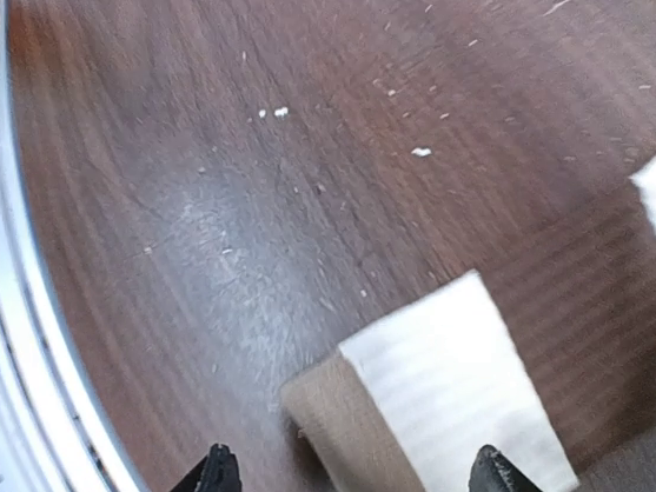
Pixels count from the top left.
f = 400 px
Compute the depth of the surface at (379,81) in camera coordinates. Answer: 12.8 centimeters
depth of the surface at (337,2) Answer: 13.6 centimeters
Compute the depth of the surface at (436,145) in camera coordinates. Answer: 12.1 centimeters
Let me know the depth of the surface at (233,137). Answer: 13.7 centimeters
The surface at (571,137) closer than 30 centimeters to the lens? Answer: Yep
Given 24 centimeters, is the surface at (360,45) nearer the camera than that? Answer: Yep
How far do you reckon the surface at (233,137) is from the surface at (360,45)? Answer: 5.6 centimeters
